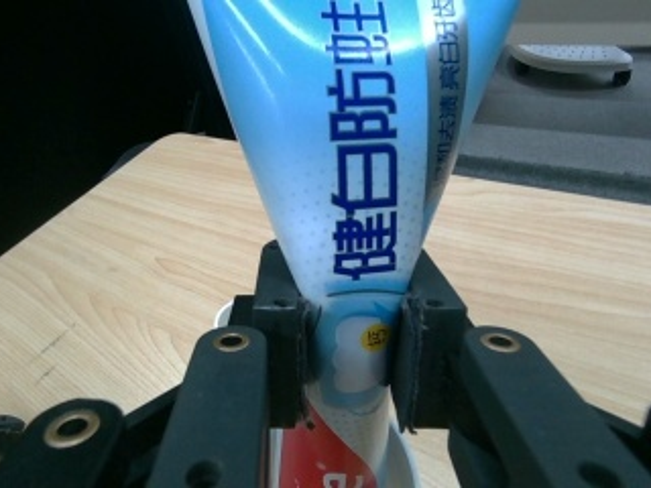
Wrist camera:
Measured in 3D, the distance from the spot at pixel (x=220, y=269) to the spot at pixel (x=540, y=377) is 29.8 cm.
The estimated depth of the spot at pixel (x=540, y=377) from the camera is 6.5 cm.
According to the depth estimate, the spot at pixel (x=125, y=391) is 27.2 cm from the camera.
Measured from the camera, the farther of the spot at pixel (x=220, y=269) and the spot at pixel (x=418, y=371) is the spot at pixel (x=220, y=269).
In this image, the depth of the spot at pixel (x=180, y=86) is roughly 146.3 cm.
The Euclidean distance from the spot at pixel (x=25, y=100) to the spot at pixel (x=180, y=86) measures 48.5 cm.
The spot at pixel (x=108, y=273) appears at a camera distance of 35.6 cm.
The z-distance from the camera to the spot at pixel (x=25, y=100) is 111.4 cm.
